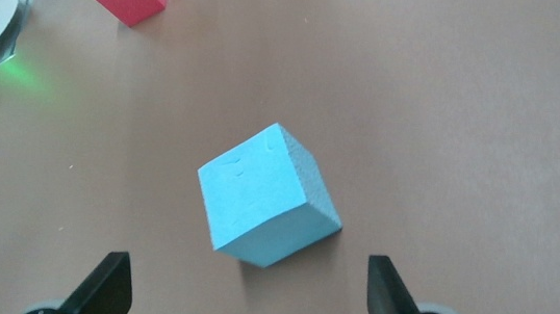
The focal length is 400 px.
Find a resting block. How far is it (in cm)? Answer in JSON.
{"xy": [269, 204], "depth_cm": 22.8}
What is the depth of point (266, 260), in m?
0.268
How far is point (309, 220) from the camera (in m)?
0.240
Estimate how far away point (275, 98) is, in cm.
34.3
